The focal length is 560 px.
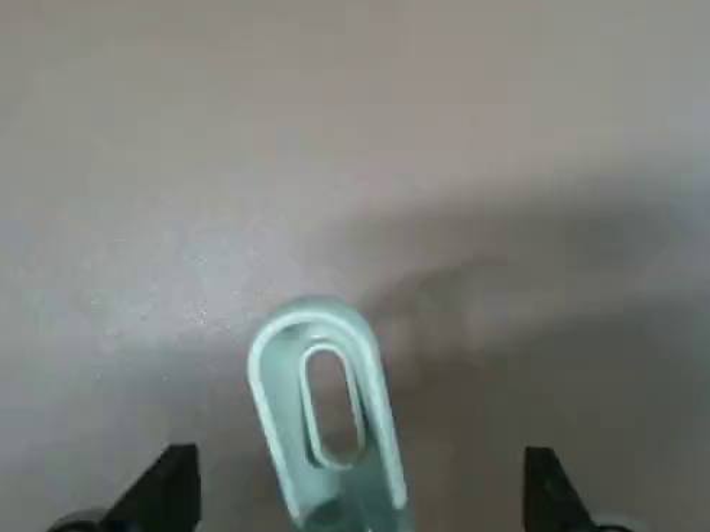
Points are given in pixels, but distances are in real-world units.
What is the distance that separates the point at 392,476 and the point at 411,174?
0.377 feet

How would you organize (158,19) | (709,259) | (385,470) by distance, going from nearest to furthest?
1. (385,470)
2. (709,259)
3. (158,19)

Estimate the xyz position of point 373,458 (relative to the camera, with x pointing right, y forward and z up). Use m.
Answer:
(0.006, 0.164, -0.057)

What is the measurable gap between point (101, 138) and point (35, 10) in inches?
2.33

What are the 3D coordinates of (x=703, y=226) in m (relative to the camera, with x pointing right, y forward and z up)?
(0.137, 0.210, 0.016)

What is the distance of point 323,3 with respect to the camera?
0.227 m

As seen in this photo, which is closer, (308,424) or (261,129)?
(308,424)

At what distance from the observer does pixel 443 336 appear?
0.719 ft

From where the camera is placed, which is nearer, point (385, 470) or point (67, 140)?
point (385, 470)

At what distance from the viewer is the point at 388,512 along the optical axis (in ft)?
0.543

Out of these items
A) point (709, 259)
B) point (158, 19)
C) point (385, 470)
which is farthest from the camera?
point (158, 19)

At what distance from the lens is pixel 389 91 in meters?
0.223

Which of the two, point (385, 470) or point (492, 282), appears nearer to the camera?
point (385, 470)

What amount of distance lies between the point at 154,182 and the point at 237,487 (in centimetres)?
12.7

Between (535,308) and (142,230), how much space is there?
160mm

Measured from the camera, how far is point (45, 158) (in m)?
0.236

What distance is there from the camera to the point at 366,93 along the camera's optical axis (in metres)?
0.224

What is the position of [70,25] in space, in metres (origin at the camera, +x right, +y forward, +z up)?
(-0.115, 0.236, 0.098)

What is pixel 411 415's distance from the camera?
22.0cm

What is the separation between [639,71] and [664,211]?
5.6cm

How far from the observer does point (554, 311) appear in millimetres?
215

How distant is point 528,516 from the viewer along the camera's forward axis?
0.413 feet
